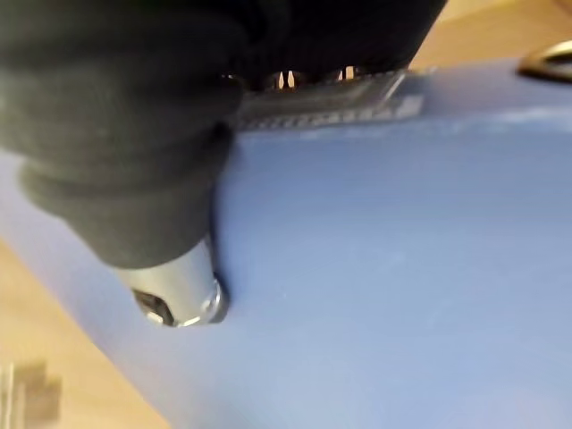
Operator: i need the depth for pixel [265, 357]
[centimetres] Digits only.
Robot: 11.7
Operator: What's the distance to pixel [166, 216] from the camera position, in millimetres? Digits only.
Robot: 66
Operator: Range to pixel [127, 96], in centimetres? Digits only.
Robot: 5.1
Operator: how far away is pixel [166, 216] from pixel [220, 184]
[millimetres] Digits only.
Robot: 17
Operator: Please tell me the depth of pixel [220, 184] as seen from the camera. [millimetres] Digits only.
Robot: 74
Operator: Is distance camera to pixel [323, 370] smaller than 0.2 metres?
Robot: yes
